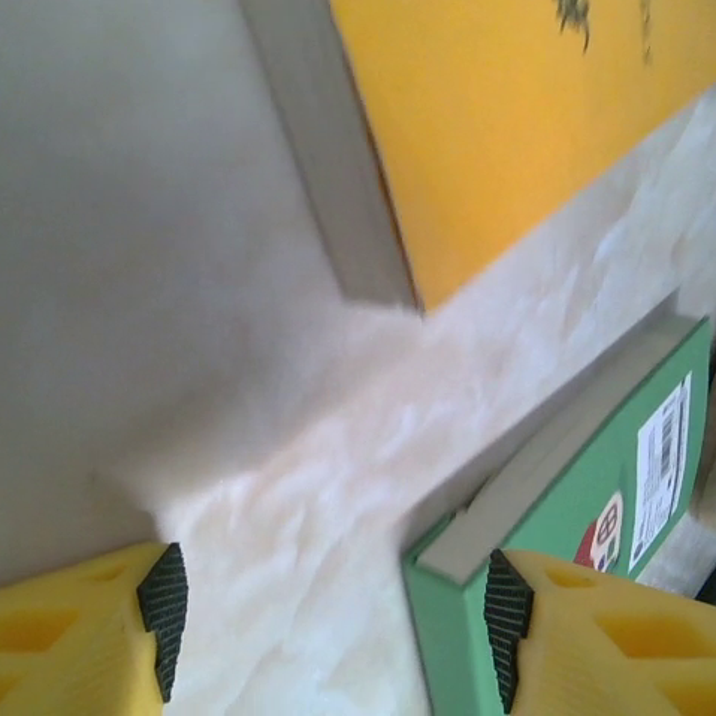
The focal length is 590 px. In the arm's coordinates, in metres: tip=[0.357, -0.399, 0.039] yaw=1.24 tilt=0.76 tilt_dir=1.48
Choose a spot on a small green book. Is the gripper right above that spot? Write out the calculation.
Small green book: at (583, 508)
Going straight down, the gripper lands at: (262, 525)
Offset right in the image ≈ 0.096 m
Offset up in the image ≈ -0.026 m, ignoring height (the point only appears above the landing spot because of the viewpoint)
Image right, in the arm's axes = (cos(yaw), sin(yaw)) = (cos(1.24), sin(1.24)) = (0.325, 0.946)
Image up, in the arm's axes = (-sin(yaw), cos(yaw)) = (-0.946, 0.325)
Move = offset right * image right + offset up * image up = 0.096 * (0.325, 0.946) + (-0.026) * (-0.946, 0.325) = (0.056, 0.082) m
Goal = tip + move = (0.357, -0.399) + (0.056, 0.082) = (0.413, -0.317) m
Distance to move = sqrt(0.056^2 + 0.082^2) = 0.099 m
Lined up (within 0.02 m)? 0.099 >= 0.02, so no
